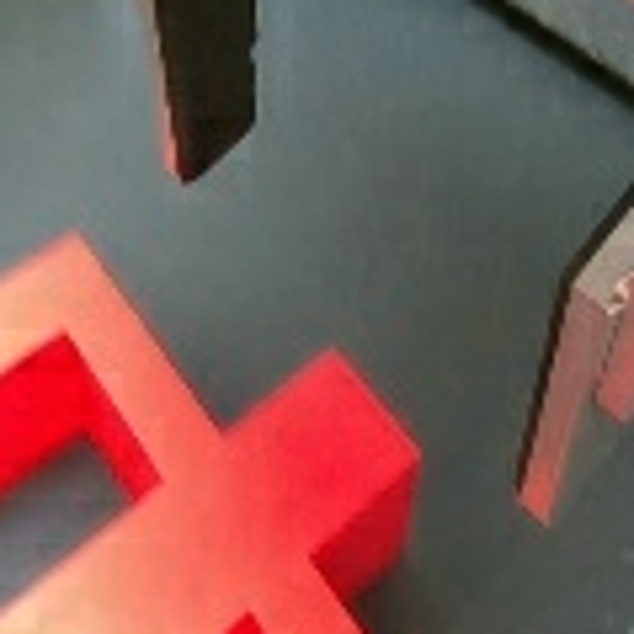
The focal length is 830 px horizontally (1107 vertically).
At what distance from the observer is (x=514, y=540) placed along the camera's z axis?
210 mm

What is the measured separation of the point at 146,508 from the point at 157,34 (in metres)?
0.071

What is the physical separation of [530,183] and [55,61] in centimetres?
17.0

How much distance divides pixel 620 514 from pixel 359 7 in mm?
185

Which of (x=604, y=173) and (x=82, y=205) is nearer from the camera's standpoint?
(x=82, y=205)

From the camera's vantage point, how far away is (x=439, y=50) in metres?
0.323

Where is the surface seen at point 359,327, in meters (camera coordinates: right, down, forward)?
(0.013, 0.003, 0.246)

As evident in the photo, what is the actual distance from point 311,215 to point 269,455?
100mm

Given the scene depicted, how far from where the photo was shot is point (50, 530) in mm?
205

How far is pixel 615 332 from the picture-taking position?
0.109 metres

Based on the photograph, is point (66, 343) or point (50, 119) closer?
point (66, 343)

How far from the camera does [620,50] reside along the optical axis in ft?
1.006

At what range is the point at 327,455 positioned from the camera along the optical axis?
0.184 metres

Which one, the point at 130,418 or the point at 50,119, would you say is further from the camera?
the point at 50,119

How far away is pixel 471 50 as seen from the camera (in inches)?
12.74

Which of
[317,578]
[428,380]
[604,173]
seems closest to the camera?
[317,578]

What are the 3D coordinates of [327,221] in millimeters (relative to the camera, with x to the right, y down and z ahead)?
(3, -22, 269)

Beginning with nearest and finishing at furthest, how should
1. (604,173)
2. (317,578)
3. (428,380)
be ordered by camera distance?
(317,578)
(428,380)
(604,173)

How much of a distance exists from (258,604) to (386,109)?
173mm

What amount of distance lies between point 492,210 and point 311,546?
135 mm

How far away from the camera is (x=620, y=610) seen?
200 mm

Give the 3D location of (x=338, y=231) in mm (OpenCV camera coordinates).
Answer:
(7, -20, 267)

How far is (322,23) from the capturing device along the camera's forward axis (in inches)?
12.91
